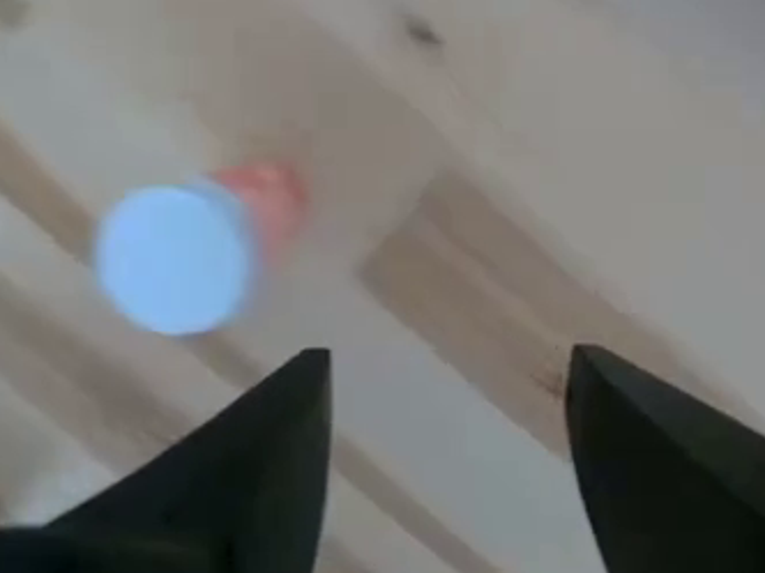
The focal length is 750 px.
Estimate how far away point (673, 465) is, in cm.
7.3
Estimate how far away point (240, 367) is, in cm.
20.2
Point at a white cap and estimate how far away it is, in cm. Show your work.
Location: (178, 254)
Edges: (95, 266), (256, 252)
Apparent size = sqrt((256 - 95)^2 + (266 - 252)^2) = 162 px
Real size: about 2.8 cm
Distance from the camera = focal length * real size / apparent size = 750 * 2.8 / 162 = 13.0 cm
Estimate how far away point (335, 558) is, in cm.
21.4
